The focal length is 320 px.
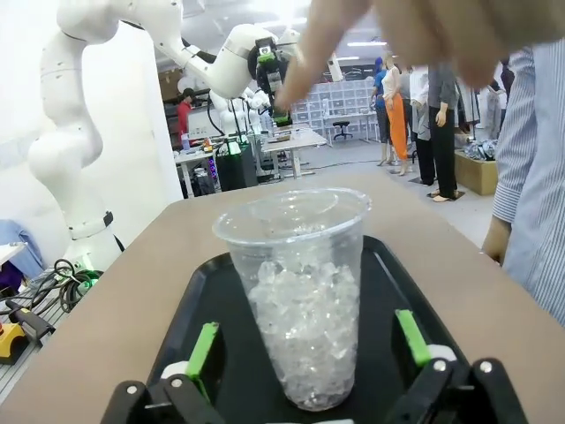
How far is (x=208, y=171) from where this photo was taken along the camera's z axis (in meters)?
3.366

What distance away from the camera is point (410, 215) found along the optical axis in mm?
493

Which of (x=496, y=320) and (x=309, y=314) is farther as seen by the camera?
(x=496, y=320)

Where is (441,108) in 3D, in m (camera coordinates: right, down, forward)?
(1.524, -1.052, 2.578)

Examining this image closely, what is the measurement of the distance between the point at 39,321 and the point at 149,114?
4.445ft

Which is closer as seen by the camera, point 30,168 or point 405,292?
point 405,292

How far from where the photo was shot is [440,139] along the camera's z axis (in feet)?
9.065

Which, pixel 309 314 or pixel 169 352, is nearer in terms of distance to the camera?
pixel 309 314

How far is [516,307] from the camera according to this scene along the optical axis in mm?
236

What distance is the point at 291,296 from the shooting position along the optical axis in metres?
0.159

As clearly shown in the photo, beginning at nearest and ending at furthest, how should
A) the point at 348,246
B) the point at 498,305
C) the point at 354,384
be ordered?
the point at 348,246 → the point at 354,384 → the point at 498,305

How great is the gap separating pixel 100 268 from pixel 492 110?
6.011 metres

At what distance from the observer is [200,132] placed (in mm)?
3628

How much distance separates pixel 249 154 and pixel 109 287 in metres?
3.014

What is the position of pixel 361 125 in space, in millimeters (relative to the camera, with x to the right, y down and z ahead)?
(1532, -1742, 5511)

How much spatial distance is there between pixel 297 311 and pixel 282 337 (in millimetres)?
23

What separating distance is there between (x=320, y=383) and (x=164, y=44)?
0.710 m

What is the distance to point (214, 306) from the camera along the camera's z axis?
0.351m

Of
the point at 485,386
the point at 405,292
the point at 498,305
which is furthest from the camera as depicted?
the point at 405,292

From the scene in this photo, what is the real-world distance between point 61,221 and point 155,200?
80.1 cm

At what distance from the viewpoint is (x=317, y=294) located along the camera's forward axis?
6.27 inches

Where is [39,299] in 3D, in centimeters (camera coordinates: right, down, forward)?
(-57.8, 18.9, 61.7)

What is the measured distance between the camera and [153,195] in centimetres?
174.9
